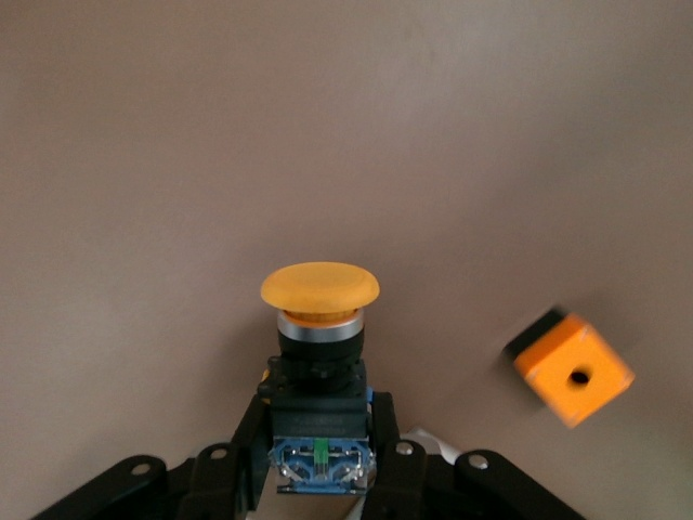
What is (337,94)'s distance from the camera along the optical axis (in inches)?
15.82

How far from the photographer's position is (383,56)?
393mm

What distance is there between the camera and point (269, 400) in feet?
0.498

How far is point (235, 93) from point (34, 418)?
17.50 inches

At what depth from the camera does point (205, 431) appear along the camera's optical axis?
48.9cm

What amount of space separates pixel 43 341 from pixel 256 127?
342 millimetres

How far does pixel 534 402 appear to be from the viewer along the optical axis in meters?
0.471

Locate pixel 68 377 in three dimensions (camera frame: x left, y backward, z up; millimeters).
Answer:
(323, -477, -133)

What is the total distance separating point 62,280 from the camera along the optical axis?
0.451m

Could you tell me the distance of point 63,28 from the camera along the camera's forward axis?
1.293 feet

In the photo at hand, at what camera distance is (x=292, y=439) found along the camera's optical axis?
0.144m

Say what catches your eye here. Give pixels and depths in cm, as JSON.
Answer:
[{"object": "orange-yellow cap", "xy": [319, 288], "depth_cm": 13.6}]

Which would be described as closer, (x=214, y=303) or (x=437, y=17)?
(x=437, y=17)

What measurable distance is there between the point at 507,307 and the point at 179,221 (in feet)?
1.172

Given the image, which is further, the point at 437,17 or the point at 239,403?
the point at 239,403

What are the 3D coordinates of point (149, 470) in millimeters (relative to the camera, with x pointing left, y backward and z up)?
(51, -107, -54)

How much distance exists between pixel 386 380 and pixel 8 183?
1.476ft
